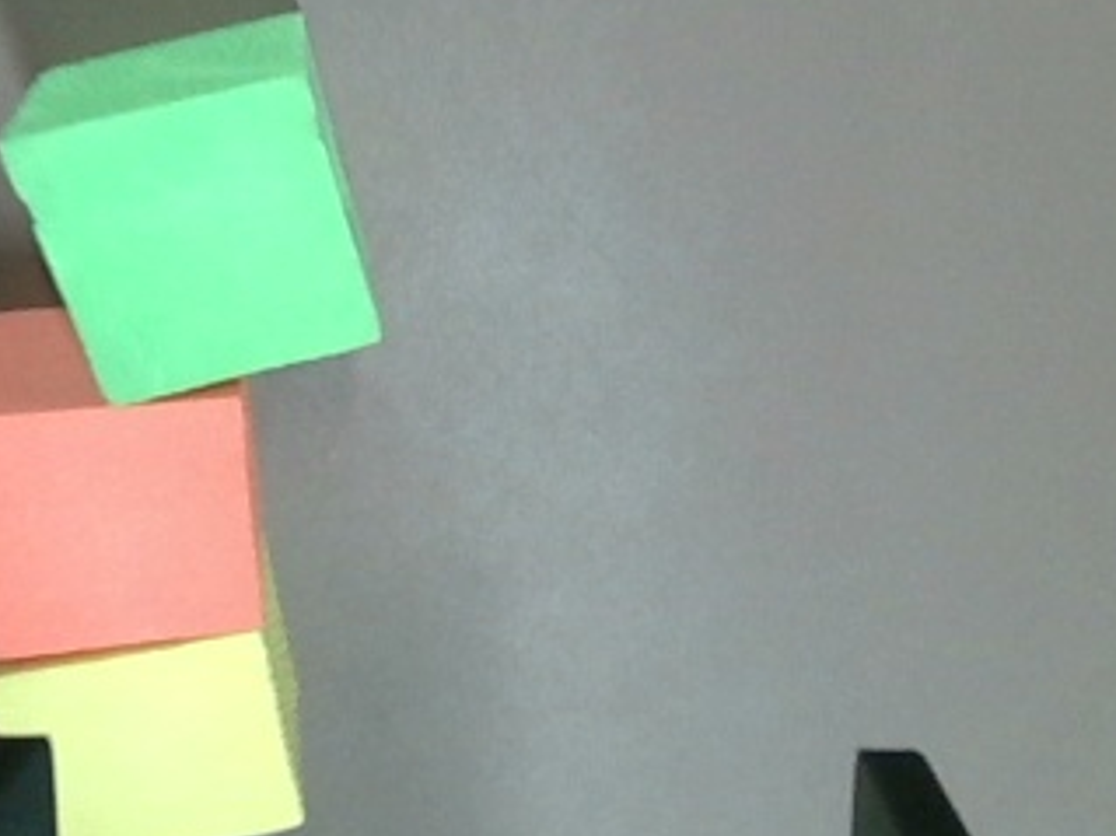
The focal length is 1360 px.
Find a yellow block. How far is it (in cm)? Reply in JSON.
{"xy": [169, 736], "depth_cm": 29.8}
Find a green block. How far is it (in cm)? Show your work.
Position in the image: (176, 176)
Opposite edges: (44, 249), (342, 174)
Size in the image = sqrt((342 - 44)^2 + (249 - 174)^2) = 307 px
Real size ≈ 5.7 cm
Distance from the camera = focal length * real size / size in the image = 1360 * 5.7 / 307 = 25.3 cm
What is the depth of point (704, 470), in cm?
37.7
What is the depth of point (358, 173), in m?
0.33
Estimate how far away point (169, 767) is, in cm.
30.1
